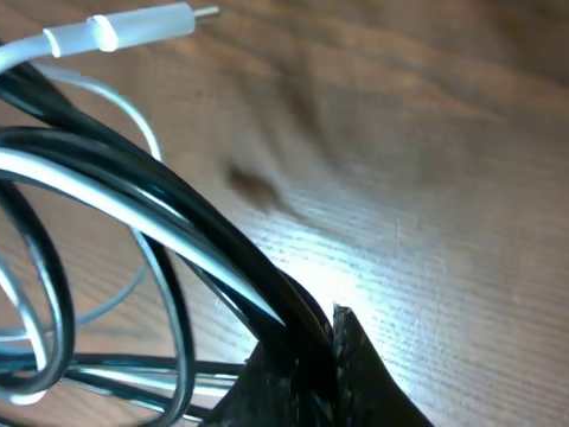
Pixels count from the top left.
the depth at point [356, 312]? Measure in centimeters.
The depth is 21.3 centimeters.
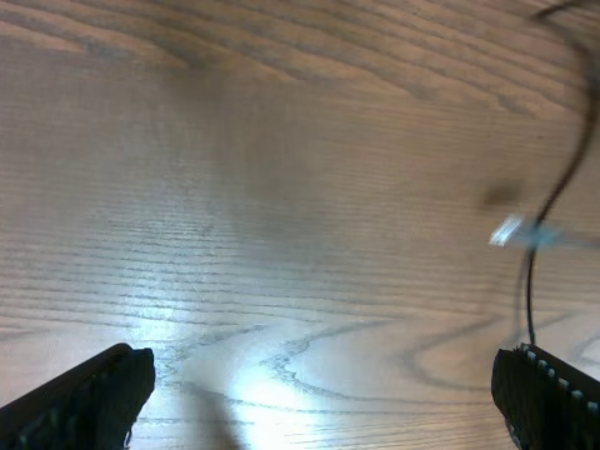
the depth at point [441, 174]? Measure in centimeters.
The depth is 32.2 centimeters.
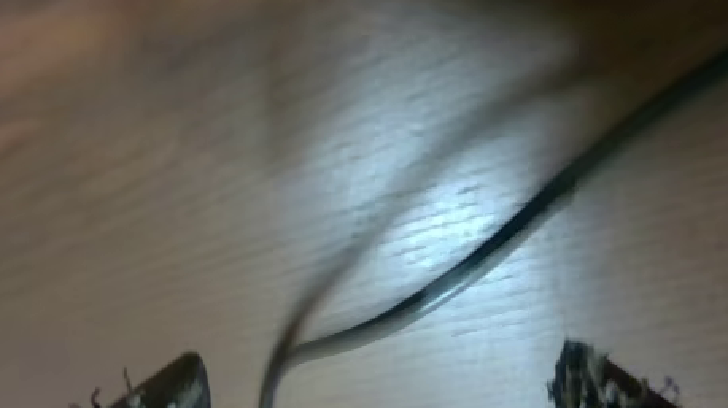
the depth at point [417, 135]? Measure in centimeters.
The depth is 10.9 centimeters.
